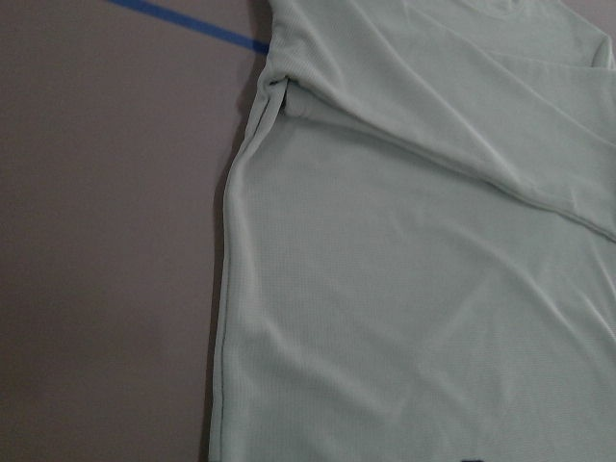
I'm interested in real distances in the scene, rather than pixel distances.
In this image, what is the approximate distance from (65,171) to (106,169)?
20 mm

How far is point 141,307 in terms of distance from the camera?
24.0cm

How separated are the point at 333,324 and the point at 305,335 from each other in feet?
0.07

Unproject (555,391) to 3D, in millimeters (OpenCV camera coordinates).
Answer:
(210, 134, 378)

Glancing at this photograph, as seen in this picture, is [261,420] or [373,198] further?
[373,198]

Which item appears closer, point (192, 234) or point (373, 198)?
point (192, 234)

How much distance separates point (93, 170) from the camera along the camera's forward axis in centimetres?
24.7

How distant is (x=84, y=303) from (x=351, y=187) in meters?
0.19

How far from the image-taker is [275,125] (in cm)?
31.4

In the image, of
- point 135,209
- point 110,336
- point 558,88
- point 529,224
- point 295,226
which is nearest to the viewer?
point 110,336

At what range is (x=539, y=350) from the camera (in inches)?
15.00

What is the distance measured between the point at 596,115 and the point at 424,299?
377 millimetres

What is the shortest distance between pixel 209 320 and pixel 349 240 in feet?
0.38

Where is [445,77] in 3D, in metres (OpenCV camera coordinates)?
(0.126, -0.144, 0.414)

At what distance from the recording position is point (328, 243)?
307mm

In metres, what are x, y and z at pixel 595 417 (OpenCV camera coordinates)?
(0.255, 0.163, 0.395)

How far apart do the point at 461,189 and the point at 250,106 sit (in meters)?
0.20

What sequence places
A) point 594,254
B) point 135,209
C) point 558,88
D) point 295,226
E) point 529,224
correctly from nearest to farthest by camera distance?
point 135,209 → point 295,226 → point 529,224 → point 594,254 → point 558,88

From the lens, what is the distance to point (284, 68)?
1.005ft

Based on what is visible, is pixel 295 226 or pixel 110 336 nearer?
pixel 110 336

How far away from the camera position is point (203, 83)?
295 millimetres

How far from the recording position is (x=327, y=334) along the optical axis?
28.8 centimetres

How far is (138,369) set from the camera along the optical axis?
0.758ft
